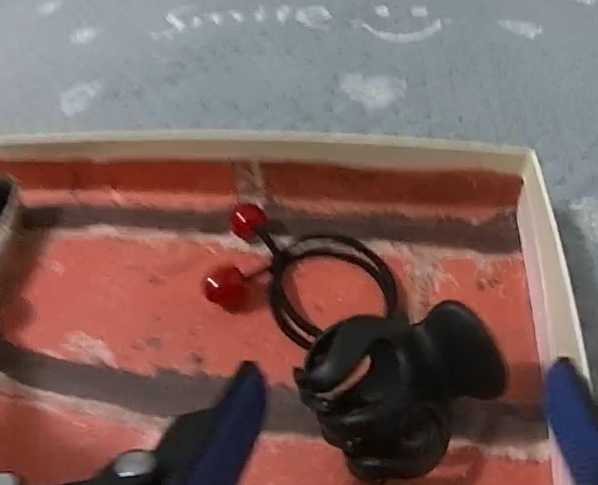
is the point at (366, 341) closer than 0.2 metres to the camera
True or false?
True.
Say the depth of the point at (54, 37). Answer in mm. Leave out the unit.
421
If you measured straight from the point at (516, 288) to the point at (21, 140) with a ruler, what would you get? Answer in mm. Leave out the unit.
246
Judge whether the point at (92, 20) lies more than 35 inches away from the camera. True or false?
False.
